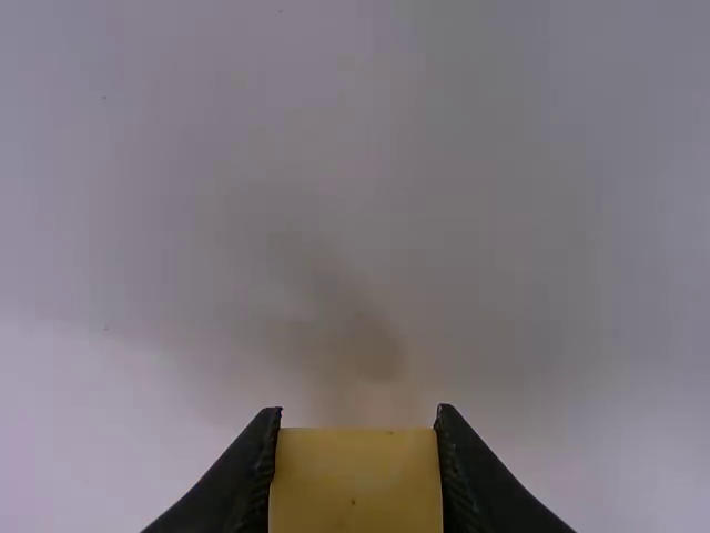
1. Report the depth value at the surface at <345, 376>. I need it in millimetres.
110 millimeters
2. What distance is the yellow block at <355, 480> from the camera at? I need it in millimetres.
83 millimeters
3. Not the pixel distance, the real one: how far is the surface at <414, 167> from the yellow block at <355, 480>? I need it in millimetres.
60 millimeters
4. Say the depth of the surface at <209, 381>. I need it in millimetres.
119 millimeters
